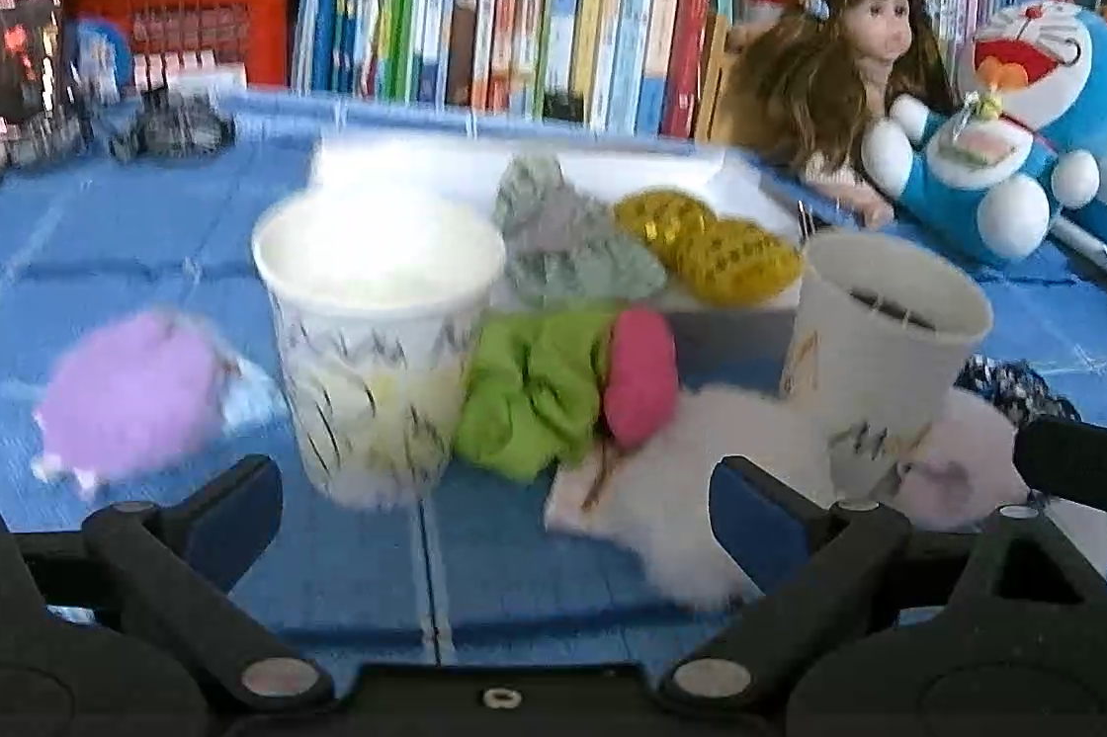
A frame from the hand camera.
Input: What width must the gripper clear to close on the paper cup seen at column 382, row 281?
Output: 5.8cm
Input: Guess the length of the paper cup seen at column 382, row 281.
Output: 10.2cm
